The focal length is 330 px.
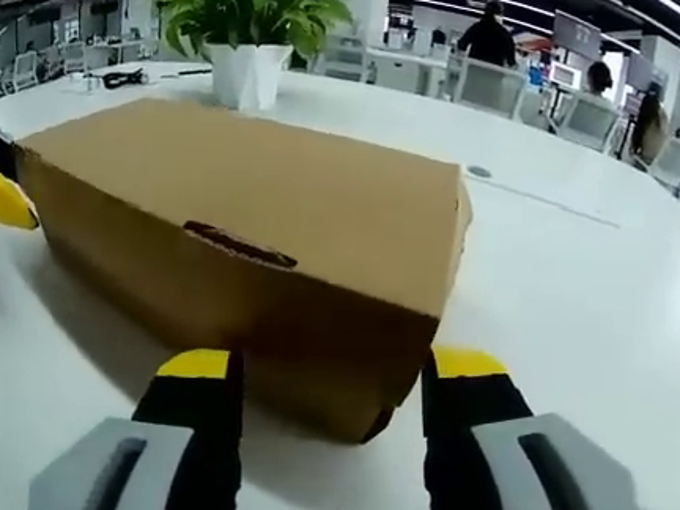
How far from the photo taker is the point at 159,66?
3.345 feet

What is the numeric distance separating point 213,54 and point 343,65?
111.77 inches

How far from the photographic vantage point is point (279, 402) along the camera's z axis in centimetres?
15.3

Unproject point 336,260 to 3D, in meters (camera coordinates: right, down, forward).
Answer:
(-0.001, 0.002, 0.106)

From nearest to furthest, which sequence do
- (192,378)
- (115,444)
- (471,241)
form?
1. (115,444)
2. (192,378)
3. (471,241)

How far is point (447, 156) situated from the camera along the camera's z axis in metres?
0.49

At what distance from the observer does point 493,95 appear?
1751 mm

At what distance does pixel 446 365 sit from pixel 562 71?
3401 mm

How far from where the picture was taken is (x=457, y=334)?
0.691 ft

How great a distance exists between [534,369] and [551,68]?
3288 millimetres

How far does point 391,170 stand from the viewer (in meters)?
0.17

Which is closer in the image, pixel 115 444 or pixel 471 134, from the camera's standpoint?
pixel 115 444

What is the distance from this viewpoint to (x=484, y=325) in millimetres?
219

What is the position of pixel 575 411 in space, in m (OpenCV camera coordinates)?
(0.151, 0.109, 0.158)

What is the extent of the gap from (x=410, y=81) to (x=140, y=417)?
127.67 inches

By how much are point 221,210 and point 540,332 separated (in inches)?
9.10

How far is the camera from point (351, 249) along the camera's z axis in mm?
111

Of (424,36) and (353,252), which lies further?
(424,36)

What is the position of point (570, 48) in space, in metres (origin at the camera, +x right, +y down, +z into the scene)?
(2.113, -1.729, 1.988)

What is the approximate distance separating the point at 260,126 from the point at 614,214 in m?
0.55

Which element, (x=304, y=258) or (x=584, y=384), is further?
(x=584, y=384)

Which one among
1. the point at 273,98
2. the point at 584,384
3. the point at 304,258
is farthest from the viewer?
the point at 273,98

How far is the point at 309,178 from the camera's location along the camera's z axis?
151 millimetres
